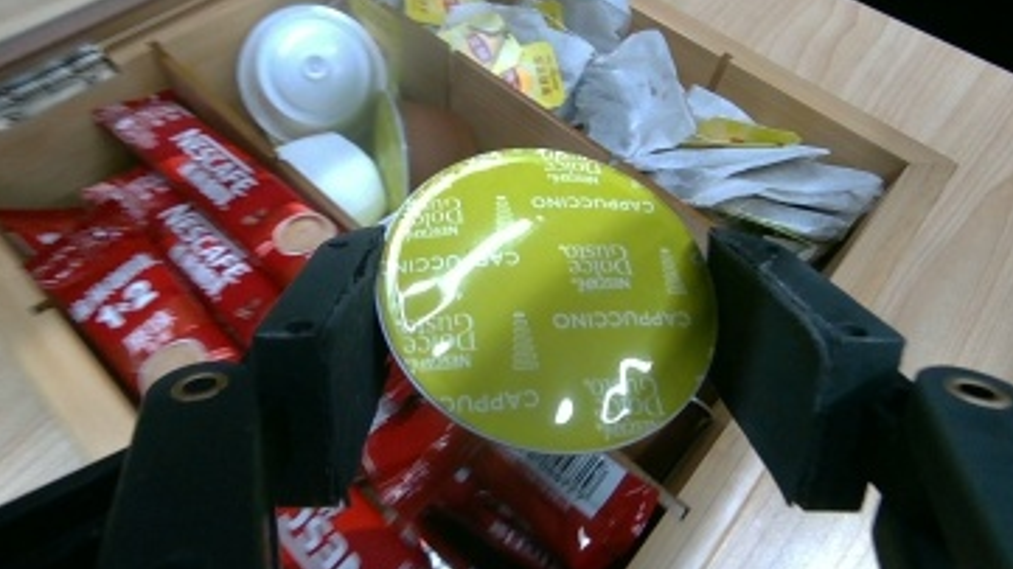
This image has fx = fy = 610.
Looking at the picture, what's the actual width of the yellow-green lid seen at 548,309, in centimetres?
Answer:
4.6 centimetres.
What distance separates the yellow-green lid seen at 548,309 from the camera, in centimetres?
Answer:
8.0 centimetres.
